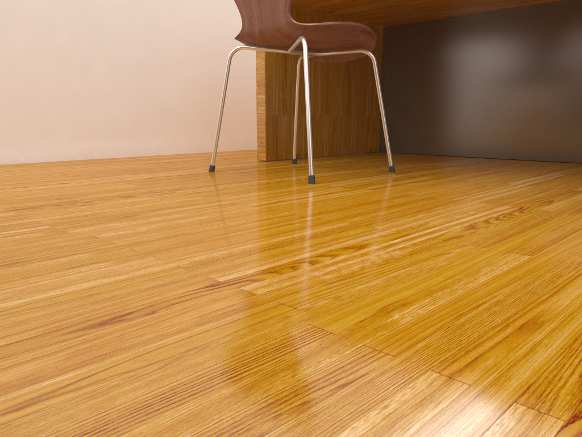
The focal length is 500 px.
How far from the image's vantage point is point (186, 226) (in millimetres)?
754

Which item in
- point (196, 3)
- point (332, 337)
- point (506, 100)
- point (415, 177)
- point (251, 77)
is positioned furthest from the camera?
point (251, 77)

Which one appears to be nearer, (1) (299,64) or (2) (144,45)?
(1) (299,64)

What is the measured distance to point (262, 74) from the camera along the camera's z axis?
1812 millimetres

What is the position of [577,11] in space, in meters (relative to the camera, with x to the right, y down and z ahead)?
(0.98, -0.71, 1.73)

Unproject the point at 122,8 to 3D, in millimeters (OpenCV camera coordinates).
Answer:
(-666, -830, 1992)

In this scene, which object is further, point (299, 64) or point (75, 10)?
point (75, 10)

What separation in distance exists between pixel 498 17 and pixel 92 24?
5.06ft

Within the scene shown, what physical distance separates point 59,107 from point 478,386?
6.28 feet

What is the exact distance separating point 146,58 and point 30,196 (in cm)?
122

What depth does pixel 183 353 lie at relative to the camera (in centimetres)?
35

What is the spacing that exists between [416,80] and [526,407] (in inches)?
81.6

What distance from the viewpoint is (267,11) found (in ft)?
4.32

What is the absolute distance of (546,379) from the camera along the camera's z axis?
313 millimetres

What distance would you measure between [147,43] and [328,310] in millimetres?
1950

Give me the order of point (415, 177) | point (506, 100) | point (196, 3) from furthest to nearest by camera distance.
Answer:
point (196, 3)
point (506, 100)
point (415, 177)

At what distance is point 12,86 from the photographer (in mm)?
1751

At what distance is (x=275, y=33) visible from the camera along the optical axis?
1330 mm

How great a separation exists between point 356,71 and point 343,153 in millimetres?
352

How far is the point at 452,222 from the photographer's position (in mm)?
785

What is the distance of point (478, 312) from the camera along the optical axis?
0.42 m

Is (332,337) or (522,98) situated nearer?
(332,337)

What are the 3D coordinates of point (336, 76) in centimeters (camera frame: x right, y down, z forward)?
(19, -59, 208)
